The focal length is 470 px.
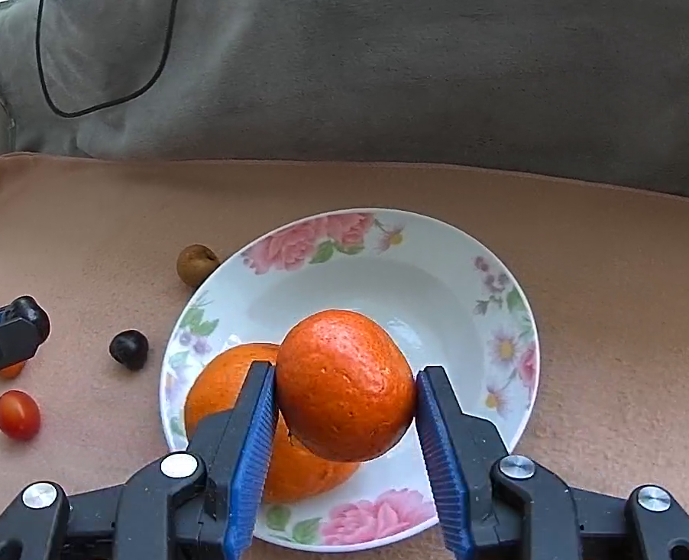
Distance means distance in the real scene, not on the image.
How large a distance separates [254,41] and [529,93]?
0.537ft

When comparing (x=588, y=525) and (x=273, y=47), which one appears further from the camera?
(x=273, y=47)

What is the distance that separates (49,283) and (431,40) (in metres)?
0.331

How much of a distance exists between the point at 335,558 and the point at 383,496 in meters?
0.037

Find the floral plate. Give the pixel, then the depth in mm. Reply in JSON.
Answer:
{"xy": [491, 264], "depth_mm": 225}

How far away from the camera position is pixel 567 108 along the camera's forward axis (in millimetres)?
235

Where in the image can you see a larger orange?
(228, 378)

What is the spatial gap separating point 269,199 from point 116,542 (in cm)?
28.8

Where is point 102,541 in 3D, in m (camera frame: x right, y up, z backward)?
(-0.041, -0.045, -0.063)

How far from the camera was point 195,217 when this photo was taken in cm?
33.8

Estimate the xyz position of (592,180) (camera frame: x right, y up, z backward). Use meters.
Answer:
(0.160, 0.063, -0.269)

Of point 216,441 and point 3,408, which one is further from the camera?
point 3,408

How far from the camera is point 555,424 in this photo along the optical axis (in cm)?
19.5

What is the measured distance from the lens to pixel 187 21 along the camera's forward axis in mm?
267

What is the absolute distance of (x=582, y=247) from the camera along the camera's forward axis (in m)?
0.248

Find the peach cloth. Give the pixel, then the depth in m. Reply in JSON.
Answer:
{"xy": [681, 386], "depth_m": 0.187}

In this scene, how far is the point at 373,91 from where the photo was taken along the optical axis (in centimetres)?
26.1

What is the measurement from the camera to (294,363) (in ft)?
0.366

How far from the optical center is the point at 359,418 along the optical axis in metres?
0.105

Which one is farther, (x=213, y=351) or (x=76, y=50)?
(x=76, y=50)
